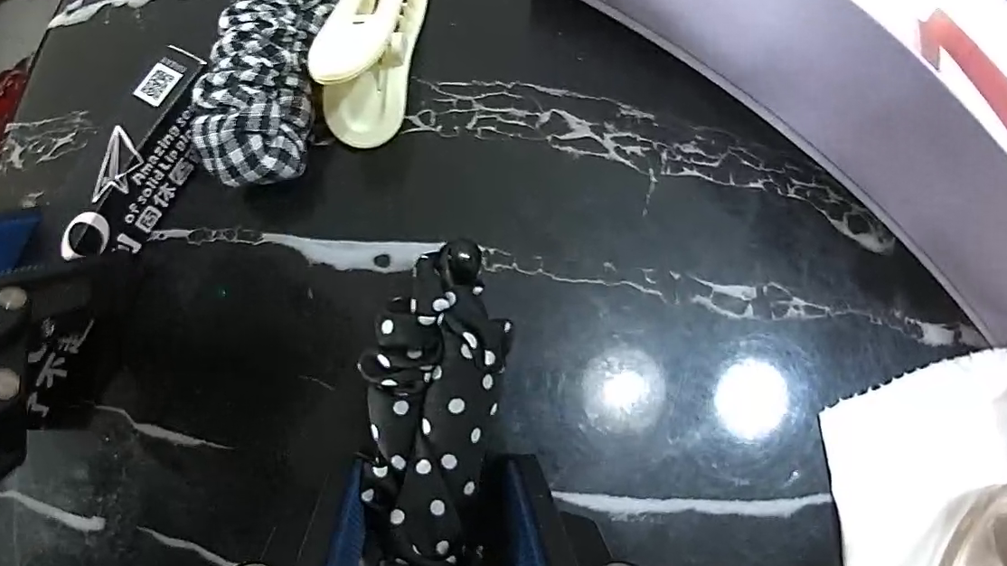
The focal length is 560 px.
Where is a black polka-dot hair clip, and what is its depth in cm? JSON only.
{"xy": [435, 361], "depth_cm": 10.8}
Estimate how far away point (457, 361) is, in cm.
10.7
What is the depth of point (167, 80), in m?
0.124
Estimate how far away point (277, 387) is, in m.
0.135
